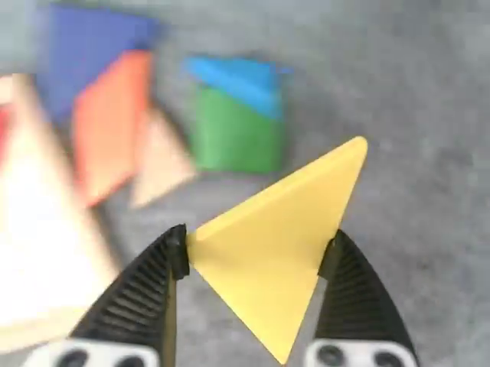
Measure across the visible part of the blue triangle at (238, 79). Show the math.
Physical size: about 1.6 cm
Endpoints: (230, 95), (250, 60)
Size in pixels = sqrt((250 - 230)^2 + (95 - 60)^2) = 40 px
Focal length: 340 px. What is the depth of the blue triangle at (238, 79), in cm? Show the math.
Depth = focal length * physical size / size in pixels = 340 * 1.6 / 40 = 13.6 cm
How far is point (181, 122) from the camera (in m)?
0.151
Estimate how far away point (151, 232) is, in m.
0.165
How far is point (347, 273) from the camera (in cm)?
10.2
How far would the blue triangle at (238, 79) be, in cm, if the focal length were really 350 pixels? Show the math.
Depth = focal length * physical size / size in pixels = 350 * 1.6 / 40 = 14.0 cm
